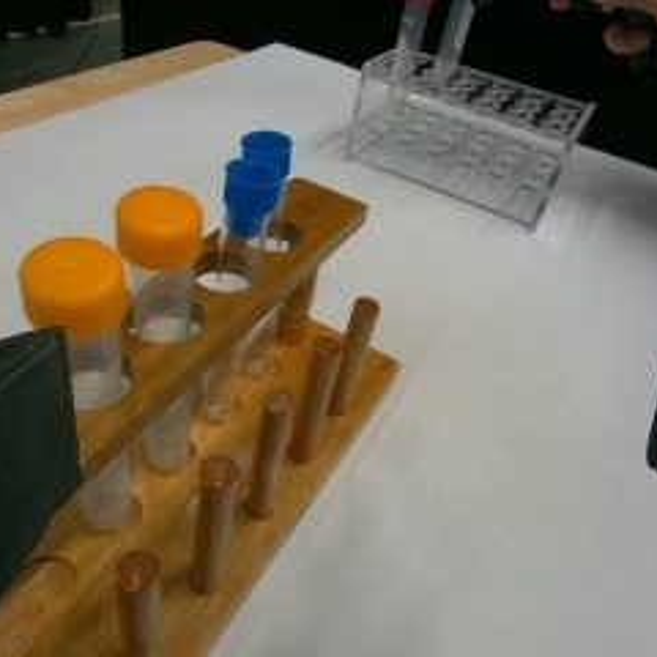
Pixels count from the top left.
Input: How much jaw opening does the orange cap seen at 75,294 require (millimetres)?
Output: 19 millimetres.
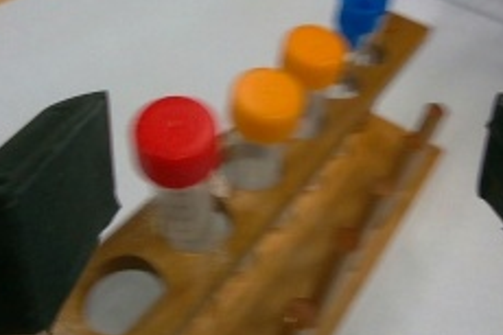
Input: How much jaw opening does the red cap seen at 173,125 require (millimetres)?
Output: 19 millimetres.
